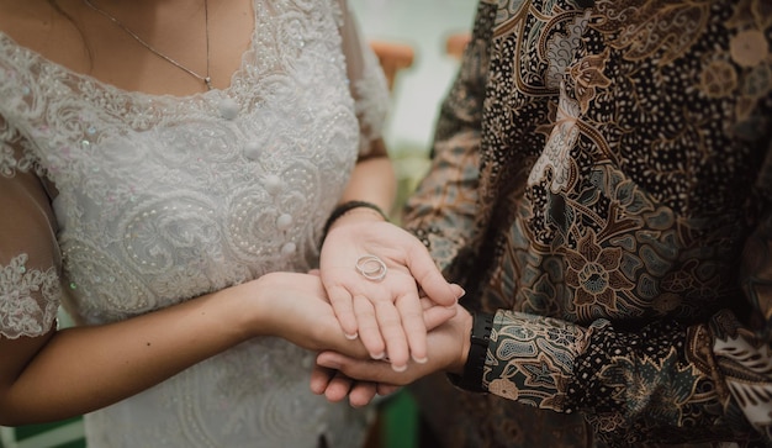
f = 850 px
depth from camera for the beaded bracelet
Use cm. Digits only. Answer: 86.2
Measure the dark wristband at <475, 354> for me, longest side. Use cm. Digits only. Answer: 6.8
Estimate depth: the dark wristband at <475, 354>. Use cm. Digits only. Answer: 74.2
